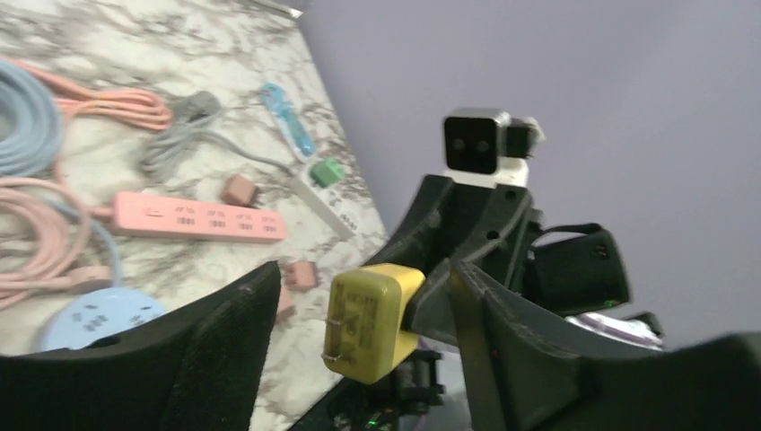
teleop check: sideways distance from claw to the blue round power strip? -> left 9.9 inches
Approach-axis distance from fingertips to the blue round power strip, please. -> 3.7 inches
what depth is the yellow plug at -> 6.1 inches
